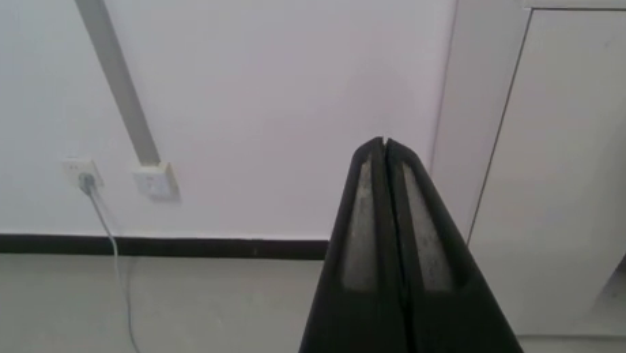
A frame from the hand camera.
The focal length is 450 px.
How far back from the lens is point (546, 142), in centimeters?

It's about 45.7 cm away.

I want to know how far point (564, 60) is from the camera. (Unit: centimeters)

Maybe 39.1 cm.

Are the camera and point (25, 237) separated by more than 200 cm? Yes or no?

no

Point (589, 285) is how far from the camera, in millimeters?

I'd estimate 653 mm.

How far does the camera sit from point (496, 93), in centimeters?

It's 44.7 cm away.

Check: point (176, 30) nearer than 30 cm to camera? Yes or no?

no

